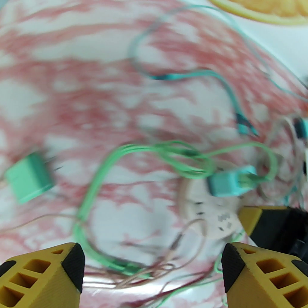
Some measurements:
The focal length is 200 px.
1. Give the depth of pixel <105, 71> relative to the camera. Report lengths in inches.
9.3
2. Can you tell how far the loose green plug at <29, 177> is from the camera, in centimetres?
17.2
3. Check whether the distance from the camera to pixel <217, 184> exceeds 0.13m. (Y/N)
Y.
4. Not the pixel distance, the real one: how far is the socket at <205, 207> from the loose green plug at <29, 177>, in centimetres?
19.7
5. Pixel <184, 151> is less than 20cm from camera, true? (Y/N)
N.
